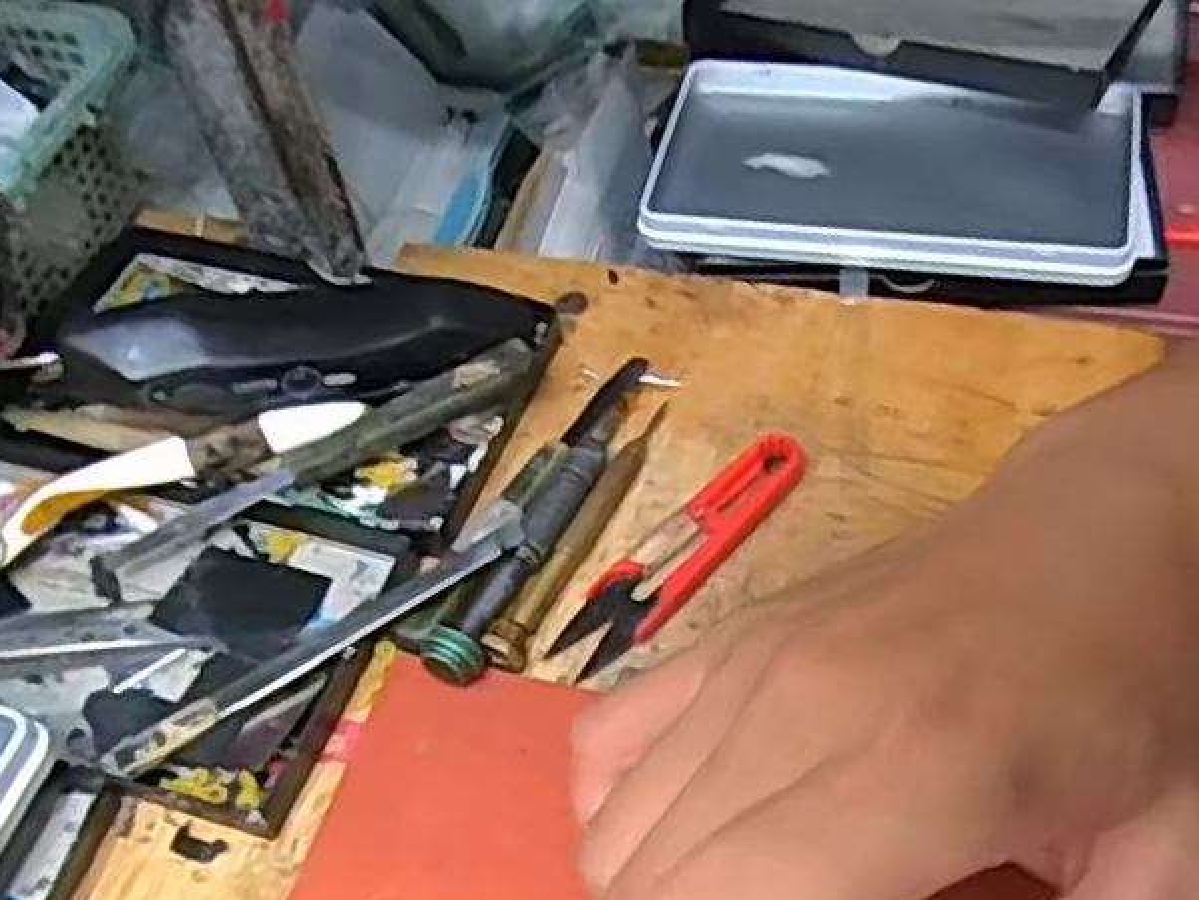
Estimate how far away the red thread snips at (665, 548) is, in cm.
38.8
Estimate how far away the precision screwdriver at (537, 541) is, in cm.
39.6
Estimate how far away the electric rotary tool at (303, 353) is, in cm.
41.0
